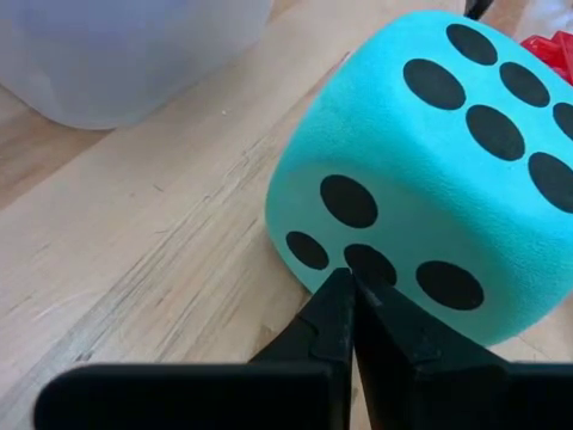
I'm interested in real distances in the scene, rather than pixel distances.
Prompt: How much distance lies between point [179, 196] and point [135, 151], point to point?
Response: My estimate is 2.6 cm.

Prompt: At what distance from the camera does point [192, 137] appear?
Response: I'd say 16.6 cm.

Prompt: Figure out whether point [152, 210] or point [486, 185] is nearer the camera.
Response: Point [486, 185].

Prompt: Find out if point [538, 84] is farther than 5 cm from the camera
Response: Yep.

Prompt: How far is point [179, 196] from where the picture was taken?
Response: 15.1 cm or so.

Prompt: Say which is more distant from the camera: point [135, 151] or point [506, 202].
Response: Point [135, 151], I'd say.

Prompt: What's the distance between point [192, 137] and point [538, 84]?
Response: Roughly 12.8 cm in a straight line.

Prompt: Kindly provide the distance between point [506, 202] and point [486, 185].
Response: That's roughly 0.6 cm.

